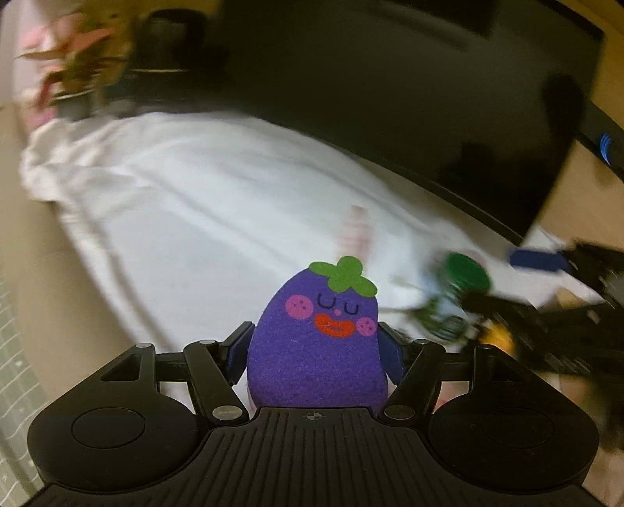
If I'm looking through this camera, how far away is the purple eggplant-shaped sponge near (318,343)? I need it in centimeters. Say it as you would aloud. Eleven centimetres.
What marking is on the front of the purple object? A smiling face with closed eyes, pink cheeks and red lips
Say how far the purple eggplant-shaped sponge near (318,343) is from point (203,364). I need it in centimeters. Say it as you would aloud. Four centimetres.
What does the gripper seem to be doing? It is holding a purple eggplant-shaped object between its fingers.
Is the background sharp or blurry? Blurry
